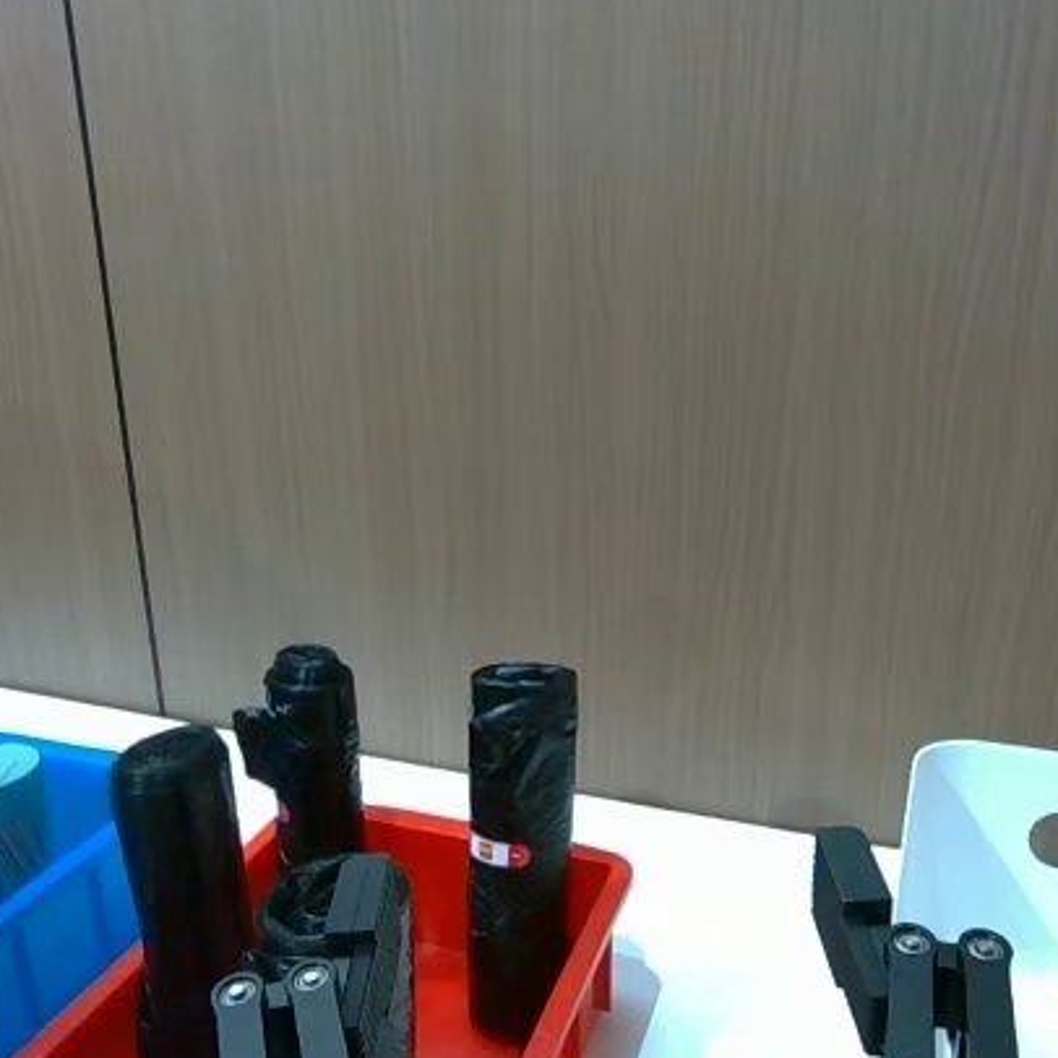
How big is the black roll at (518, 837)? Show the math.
Physical size ≈ 16.3 cm
Edge pixels: (512, 1035), (525, 665)
Apparent size = √((525 - 512)² + (1035 - 665)²) = 370 px
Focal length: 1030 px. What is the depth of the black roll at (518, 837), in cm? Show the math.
Depth = focal length × physical size / apparent size = 1030 × 16.3 / 370 = 45.4 cm
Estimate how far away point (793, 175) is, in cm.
50.7
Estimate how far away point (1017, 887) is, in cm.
48.7
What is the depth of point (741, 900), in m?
0.552
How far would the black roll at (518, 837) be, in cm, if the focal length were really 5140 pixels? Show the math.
Depth = focal length × physical size / apparent size = 5140 × 16.3 / 370 = 226.4 cm
